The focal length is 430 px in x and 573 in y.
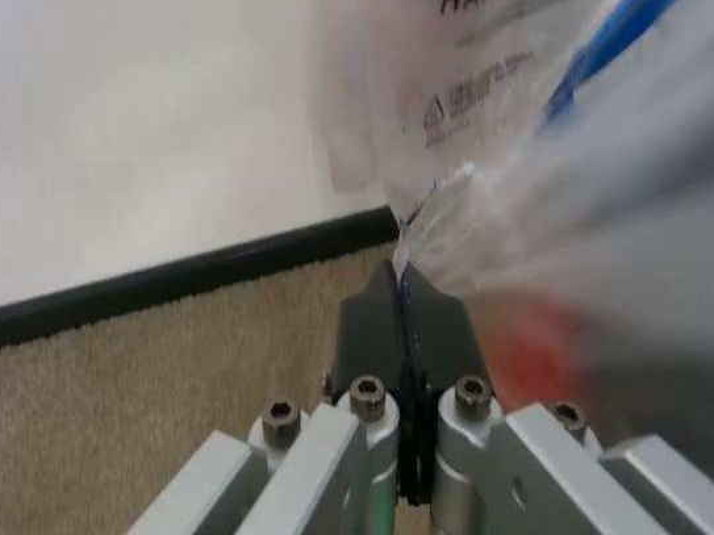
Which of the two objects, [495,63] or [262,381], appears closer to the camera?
[495,63]

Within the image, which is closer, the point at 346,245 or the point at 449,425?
the point at 449,425

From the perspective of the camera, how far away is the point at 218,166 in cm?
41.5

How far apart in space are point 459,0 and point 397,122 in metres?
0.07

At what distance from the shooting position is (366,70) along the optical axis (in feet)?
0.89

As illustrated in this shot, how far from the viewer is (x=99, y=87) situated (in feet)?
1.08

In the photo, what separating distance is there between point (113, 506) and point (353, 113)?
0.37 metres

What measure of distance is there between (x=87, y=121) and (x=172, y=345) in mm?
216

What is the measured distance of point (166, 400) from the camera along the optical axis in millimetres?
465

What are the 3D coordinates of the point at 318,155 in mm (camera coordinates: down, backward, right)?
(-86, -446, -38)

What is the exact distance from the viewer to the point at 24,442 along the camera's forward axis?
43.6 centimetres

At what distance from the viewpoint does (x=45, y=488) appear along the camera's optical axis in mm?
417

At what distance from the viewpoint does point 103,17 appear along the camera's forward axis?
0.974 feet

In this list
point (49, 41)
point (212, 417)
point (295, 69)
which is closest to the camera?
point (49, 41)

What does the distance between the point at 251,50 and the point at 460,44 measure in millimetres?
165

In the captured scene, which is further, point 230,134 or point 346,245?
point 346,245

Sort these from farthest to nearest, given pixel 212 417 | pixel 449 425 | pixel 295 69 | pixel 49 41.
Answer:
pixel 212 417 > pixel 295 69 > pixel 49 41 > pixel 449 425

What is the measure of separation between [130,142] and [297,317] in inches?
9.15

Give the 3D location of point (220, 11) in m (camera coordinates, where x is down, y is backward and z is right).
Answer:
(-0.142, -0.318, -0.100)

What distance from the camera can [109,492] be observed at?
1.375ft

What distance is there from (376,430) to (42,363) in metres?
0.53

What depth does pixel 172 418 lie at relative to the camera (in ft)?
1.50

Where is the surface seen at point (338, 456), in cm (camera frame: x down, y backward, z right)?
(2.5, -7.3, -0.3)
